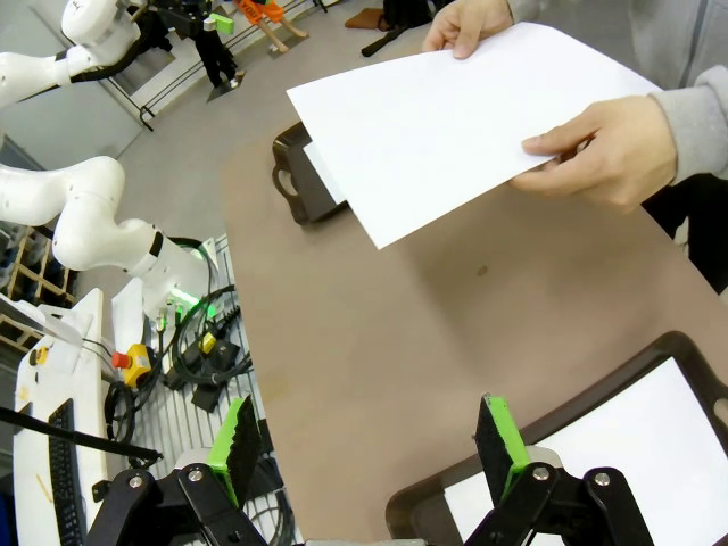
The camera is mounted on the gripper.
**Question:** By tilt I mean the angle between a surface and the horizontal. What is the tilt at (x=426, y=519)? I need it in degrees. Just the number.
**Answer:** 3

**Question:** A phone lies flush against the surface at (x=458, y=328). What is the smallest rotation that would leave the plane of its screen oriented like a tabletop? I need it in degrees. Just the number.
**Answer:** 0

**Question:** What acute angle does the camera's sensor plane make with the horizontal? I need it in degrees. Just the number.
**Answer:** 38

